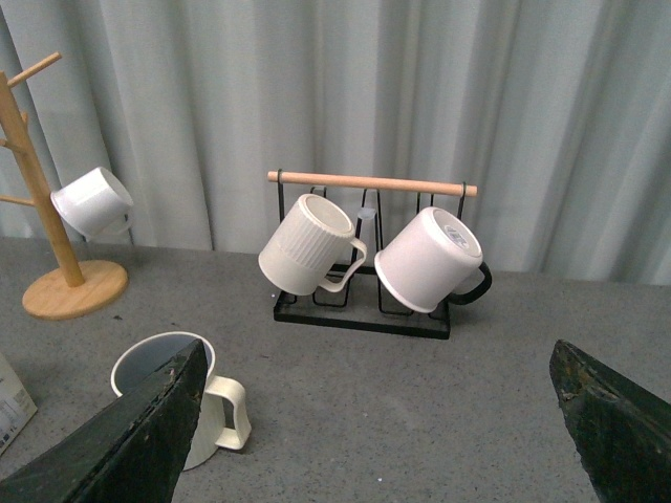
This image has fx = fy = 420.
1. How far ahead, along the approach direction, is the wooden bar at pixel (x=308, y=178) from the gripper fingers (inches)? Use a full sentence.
Only counting the approach direction, the wooden bar at pixel (x=308, y=178) is forward of the fingertip plane by 16.2 inches.
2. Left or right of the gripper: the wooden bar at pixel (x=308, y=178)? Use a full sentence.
The wooden bar at pixel (x=308, y=178) is positioned to the gripper's left.
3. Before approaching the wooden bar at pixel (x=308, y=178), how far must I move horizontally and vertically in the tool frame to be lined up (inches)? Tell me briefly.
Move the gripper 1.7 inches left and 4.0 inches down.
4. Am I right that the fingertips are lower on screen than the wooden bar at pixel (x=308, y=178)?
Yes.
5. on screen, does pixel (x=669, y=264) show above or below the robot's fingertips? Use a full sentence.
In the frame, pixel (x=669, y=264) is above the robot's fingertips.
